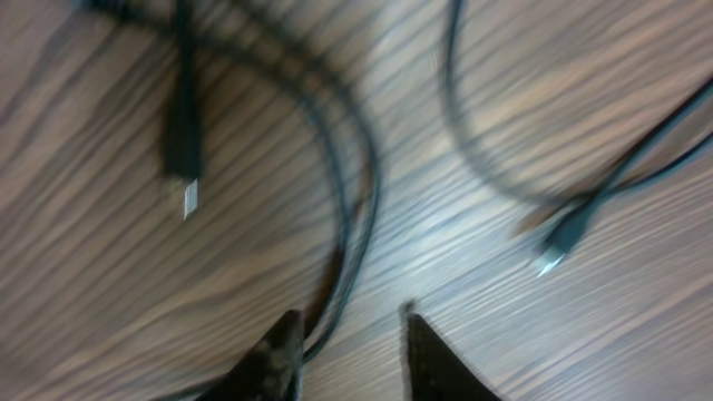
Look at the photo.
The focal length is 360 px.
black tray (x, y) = no black tray in this image
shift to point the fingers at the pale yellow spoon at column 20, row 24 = not in frame
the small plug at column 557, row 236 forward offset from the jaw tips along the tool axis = 7.7 centimetres
